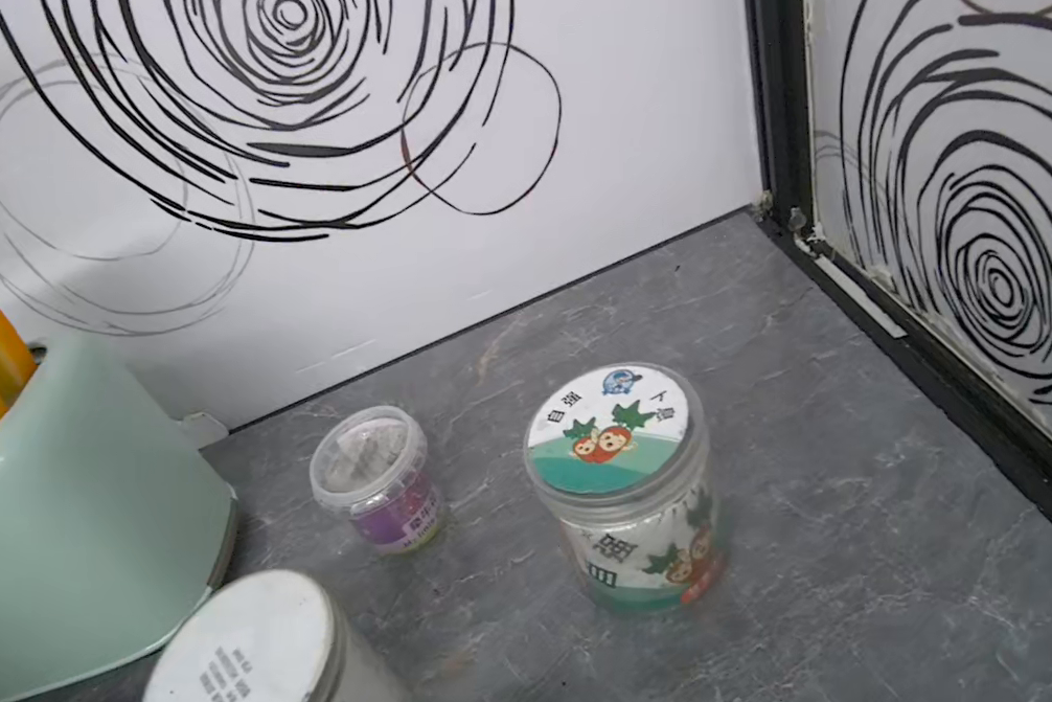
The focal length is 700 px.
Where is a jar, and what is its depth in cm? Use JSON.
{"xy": [620, 430], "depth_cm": 31.5}
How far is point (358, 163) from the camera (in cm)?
51.6
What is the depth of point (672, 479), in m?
0.292
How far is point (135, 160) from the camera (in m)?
0.495
